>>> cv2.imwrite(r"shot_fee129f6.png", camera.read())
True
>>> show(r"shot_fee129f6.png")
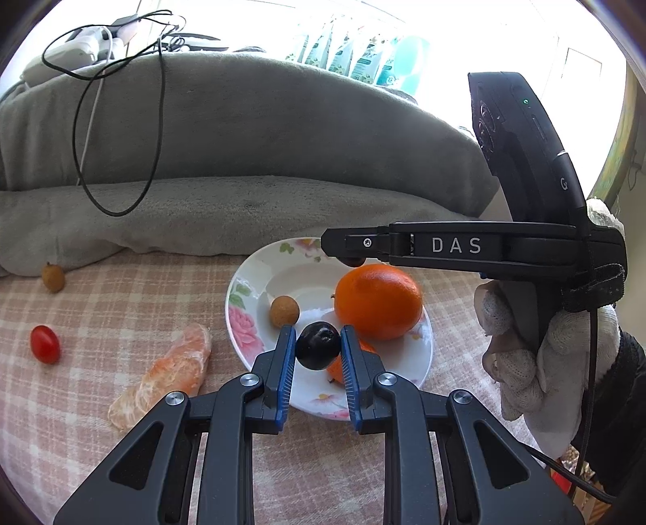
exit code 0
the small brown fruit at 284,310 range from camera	0.193 m
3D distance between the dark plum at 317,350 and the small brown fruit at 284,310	0.092 m
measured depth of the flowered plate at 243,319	0.172 m
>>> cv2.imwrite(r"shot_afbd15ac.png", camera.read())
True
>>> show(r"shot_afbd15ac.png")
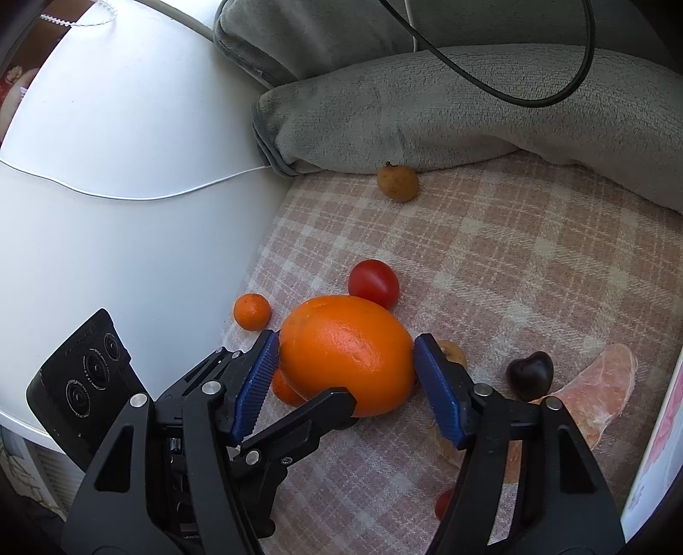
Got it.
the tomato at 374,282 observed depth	0.151 m
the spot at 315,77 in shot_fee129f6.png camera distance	0.188 m
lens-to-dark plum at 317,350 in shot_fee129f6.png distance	0.104 m
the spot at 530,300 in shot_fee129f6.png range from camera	0.086 m
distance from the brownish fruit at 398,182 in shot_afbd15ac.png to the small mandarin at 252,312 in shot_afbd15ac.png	0.166 m
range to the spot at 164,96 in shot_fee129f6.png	0.152 m
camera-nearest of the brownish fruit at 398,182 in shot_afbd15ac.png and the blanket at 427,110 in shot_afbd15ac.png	The blanket
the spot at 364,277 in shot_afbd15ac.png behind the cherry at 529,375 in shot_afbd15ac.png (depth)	0.068 m
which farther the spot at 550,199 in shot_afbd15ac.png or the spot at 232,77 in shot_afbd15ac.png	The spot at 232,77 in shot_afbd15ac.png
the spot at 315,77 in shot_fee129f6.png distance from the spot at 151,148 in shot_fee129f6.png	0.174 m
